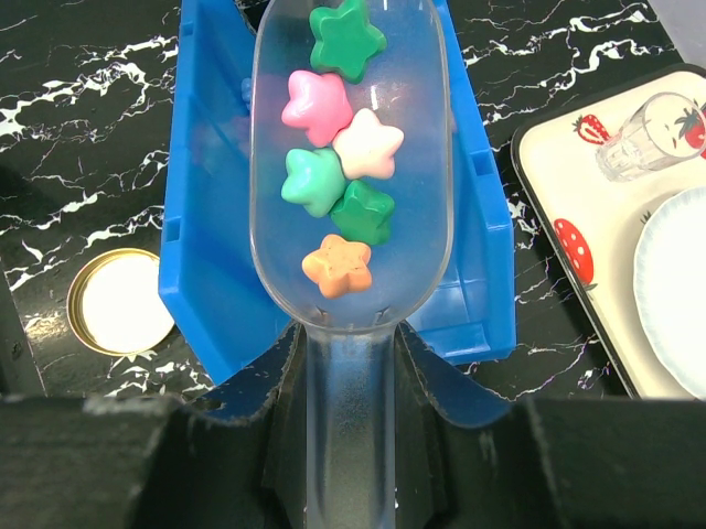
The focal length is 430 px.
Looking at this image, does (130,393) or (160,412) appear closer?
(160,412)

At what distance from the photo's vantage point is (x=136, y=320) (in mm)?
348

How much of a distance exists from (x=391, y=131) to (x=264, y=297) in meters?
0.17

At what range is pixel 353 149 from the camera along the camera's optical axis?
0.14m

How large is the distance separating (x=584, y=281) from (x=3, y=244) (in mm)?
503

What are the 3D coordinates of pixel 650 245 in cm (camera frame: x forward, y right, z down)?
(38.2, 26.2, -2.2)

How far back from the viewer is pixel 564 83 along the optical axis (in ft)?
1.48

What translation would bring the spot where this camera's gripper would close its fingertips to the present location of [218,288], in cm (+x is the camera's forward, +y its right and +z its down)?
(7.0, -6.9, -1.0)

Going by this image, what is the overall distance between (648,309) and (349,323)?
355 millimetres

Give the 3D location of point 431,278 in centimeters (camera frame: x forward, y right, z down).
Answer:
(12.8, 2.2, 0.3)

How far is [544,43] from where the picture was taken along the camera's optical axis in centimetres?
45.7

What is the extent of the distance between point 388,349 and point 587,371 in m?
0.34

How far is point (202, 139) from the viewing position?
0.23 m

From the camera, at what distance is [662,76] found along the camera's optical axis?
45.4cm

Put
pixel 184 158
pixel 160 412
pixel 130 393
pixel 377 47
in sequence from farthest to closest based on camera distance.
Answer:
pixel 130 393 > pixel 184 158 > pixel 377 47 > pixel 160 412

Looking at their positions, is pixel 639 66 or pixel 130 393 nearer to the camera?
pixel 130 393

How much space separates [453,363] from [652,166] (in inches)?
11.96

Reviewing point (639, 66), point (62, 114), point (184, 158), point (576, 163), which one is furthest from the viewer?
point (639, 66)

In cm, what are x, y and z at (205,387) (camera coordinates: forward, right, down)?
(34.6, -12.2, 9.5)

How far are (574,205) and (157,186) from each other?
0.39m

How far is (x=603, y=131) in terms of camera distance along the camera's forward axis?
1.436 feet

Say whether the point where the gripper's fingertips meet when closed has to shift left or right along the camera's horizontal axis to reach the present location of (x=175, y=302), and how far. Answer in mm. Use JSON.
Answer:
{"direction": "left", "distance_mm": 78}

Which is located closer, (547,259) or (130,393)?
(130,393)

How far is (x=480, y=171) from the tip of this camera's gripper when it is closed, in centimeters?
8.7

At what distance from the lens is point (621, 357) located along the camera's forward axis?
386 millimetres

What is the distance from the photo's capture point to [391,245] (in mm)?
138

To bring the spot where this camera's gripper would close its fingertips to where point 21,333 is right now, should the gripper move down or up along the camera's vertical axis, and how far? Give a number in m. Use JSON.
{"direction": "down", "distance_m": 0.031}
